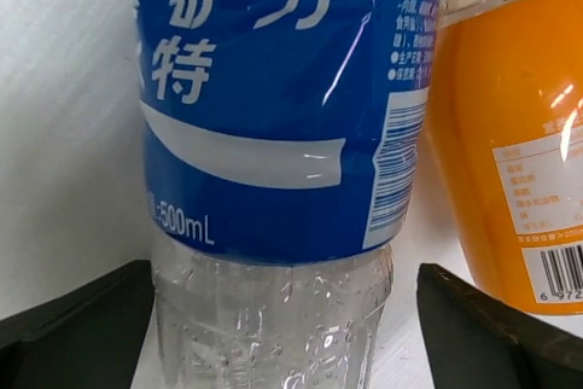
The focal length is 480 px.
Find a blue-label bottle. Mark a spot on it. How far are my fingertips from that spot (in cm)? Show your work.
Where the fingertips would meet: at (282, 273), depth: about 14.9 cm
Blue-label bottle: at (286, 83), depth: about 8.2 cm
Forward = object depth - fingertip depth = 8.2 - 14.9 = -6.7 cm
Right of the fingertips: about 0.3 cm
Down from the fingertips: about -4.0 cm
Total distance = sqrt(forward^2 + right^2 + down^2) = sqrt((-6.7)^2 + 0.3^2 + (-4.0)^2) = 7.8 cm
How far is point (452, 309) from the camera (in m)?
0.113
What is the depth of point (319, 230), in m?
0.092
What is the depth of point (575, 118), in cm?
11.4
